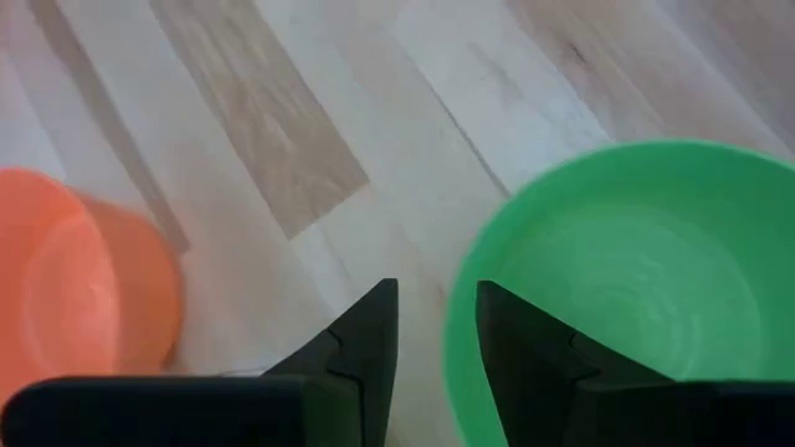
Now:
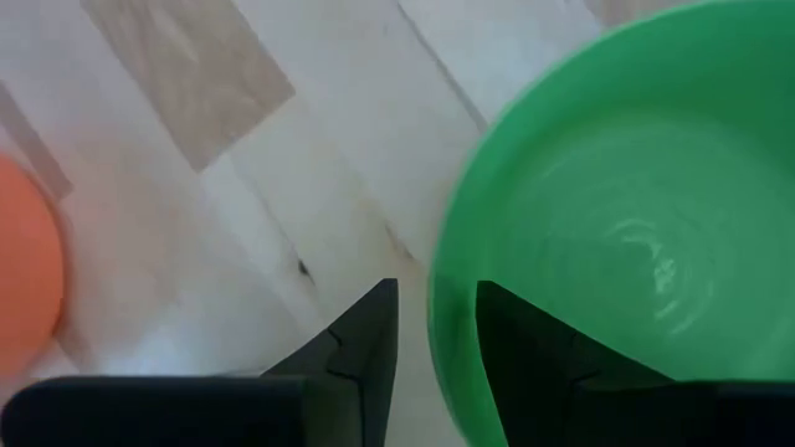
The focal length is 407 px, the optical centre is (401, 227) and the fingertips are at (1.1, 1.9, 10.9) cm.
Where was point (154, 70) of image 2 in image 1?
[261, 160]
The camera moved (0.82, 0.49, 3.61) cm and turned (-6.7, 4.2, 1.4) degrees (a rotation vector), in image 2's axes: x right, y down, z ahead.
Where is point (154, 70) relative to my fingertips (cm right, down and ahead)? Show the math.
In image 1: (261, 160)
Lens distortion: small
Corrected for the turn = (261, 160) rotated by (6.7, -4.2, -1.4) degrees = (220, 111)
Shift in x = 220 - 154 = 66 px
Pixels from centre = 220 - 401 = -181 px
Depth = (focal length * move right - pixels from centre * move ahead) / shift = (407 * 0.82 - (-181) * 3.61) / 66 = (333.74 - (-653.41)) / 66 = 987.15 / 66 = 15.0 cm
Right of the camera = (x - centre x) * depth / focal length = (154 - 401) * 15.0 / 407 = -9.1 cm
Down from the camera = (y - centre y) * depth / focal length = (70 - 227) * 15.0 / 407 = -5.8 cm
From the fingertips = (right, down, depth) - fingertips = (-9.1, -5.8, 15.0) - (1.1, 1.9, 10.9) = (-10.2, -7.7, 4.1) cm
Between the fingers? no
